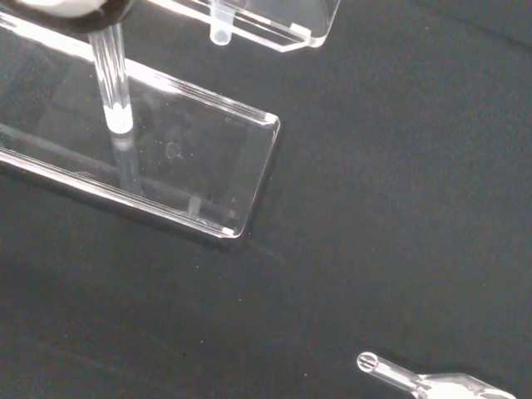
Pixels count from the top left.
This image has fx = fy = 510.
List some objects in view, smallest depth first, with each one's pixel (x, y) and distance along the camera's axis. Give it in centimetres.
clear plastic tube: [107, 46]; 26.0 cm
clear glass bottle: [451, 386]; 31.0 cm
clear plastic tray: [194, 157]; 34.4 cm

